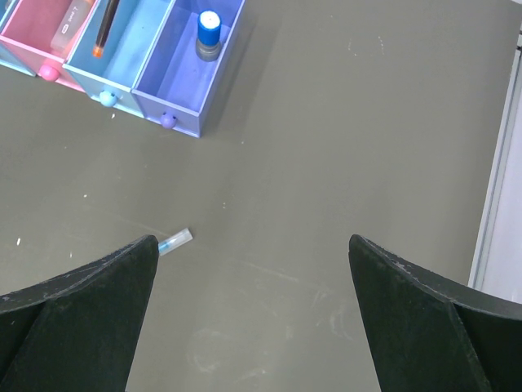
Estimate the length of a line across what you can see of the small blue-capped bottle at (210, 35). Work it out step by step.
Physical size ≈ 2.7 cm
Edges: (197, 35), (219, 35)
Apparent size = 219 - 197 = 22 px
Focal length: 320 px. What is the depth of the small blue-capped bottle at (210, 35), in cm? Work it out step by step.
Distance from the camera = focal length × physical size / apparent size = 320 × 2.7 / 22 = 39.3 cm
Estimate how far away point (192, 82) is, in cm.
42.0
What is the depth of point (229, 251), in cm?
39.8
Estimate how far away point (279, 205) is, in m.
0.41
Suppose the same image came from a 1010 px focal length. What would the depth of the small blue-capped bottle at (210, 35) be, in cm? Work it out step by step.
Distance from the camera = focal length × physical size / apparent size = 1010 × 2.7 / 22 = 124.0 cm
